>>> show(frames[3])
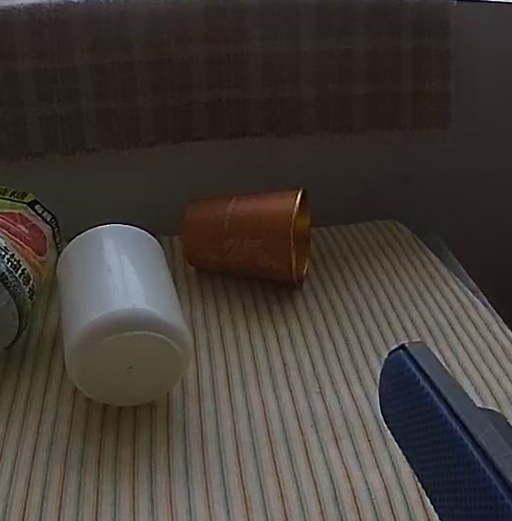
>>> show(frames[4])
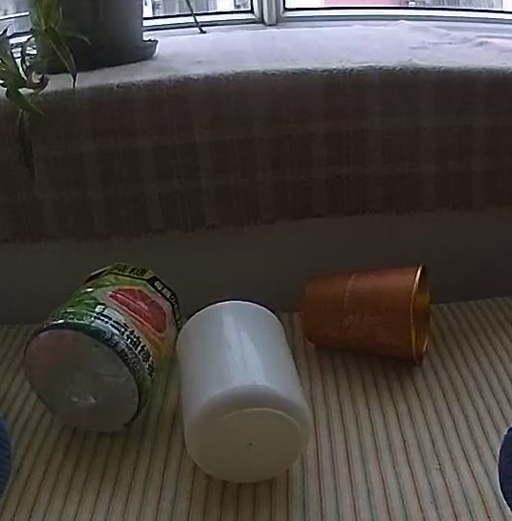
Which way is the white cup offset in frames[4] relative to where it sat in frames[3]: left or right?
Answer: Right.
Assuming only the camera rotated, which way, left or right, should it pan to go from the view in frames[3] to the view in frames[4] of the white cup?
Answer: Left.
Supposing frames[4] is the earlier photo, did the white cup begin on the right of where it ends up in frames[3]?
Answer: Yes.
